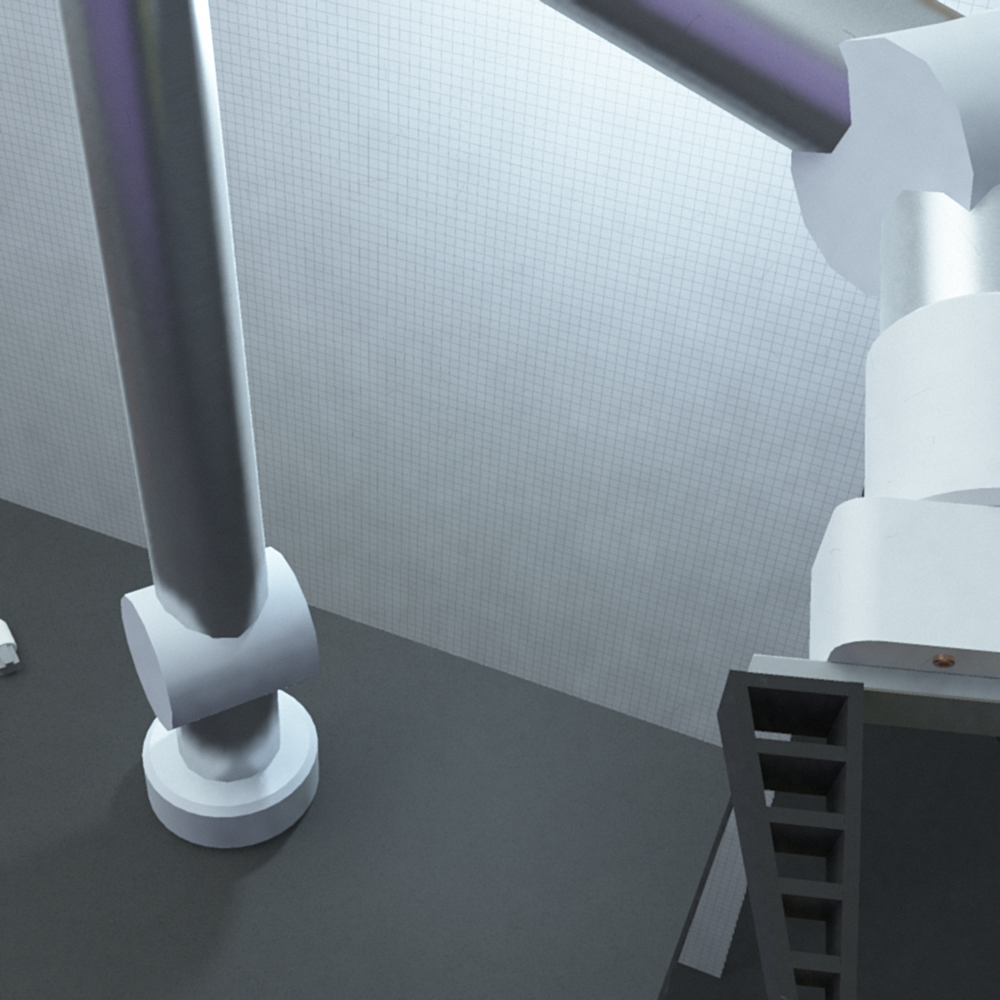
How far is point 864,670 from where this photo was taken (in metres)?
0.33

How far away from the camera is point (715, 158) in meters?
1.00

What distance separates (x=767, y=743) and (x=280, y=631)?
428 millimetres

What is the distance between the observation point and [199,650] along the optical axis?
2.300 feet

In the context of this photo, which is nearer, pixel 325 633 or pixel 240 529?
pixel 240 529

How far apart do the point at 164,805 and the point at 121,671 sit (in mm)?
125

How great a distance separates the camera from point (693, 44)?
0.41 metres

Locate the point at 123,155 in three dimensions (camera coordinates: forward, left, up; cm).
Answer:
(55.5, 14.2, 13.0)

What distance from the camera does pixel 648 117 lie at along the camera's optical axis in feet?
3.29

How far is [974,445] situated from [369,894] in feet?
1.69

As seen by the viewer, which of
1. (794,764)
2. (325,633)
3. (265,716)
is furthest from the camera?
(325,633)

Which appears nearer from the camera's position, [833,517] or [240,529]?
[833,517]

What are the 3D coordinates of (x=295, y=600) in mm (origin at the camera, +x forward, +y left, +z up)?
(722, 100, -49)

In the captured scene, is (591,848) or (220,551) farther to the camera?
(591,848)

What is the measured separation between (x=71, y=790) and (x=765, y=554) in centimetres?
60.9

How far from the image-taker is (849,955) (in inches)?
12.03

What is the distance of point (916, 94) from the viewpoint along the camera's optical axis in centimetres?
37.7

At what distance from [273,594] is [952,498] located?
0.44m

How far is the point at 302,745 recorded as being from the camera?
2.609 feet

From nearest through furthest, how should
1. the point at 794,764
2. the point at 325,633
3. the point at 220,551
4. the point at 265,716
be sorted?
1. the point at 794,764
2. the point at 220,551
3. the point at 265,716
4. the point at 325,633

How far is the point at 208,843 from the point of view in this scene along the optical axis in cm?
77.8

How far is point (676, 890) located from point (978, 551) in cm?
49.3

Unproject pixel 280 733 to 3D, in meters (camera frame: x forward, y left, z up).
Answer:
(0.799, 0.119, -0.127)
